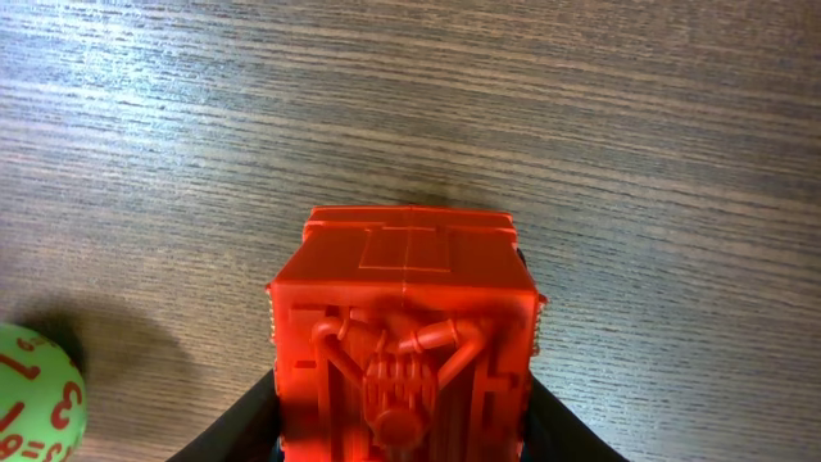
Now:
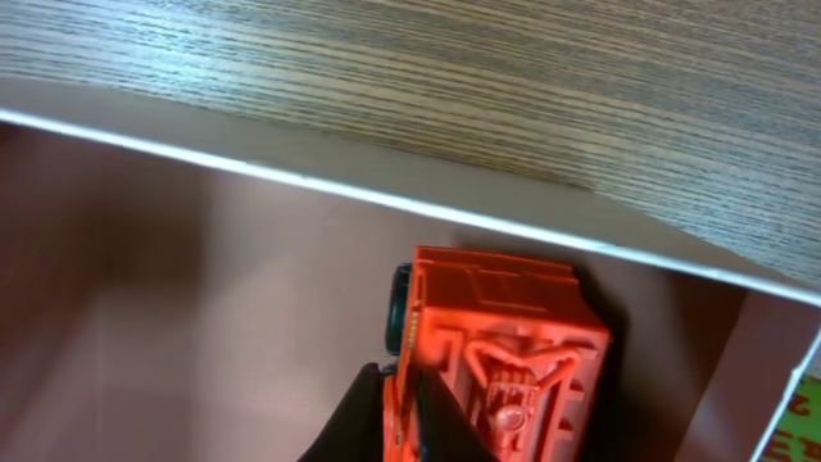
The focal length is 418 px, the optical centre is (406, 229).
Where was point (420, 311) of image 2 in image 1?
moved
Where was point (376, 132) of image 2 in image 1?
out of view
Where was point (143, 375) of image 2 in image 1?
out of view
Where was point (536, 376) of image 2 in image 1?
moved
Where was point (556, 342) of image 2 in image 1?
moved
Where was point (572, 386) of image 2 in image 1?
moved
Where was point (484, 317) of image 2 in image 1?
moved
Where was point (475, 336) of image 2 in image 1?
moved
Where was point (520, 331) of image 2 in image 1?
moved
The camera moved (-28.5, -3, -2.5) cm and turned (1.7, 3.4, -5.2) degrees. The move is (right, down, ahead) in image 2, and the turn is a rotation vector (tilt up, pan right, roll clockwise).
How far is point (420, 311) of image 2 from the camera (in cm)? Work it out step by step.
Same point in image 1: it moved, so can't triangulate
Depth ≈ 9.9 cm
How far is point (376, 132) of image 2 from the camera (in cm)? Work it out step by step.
Same point in image 1: out of view, so can't triangulate
Depth ≈ 15.1 cm
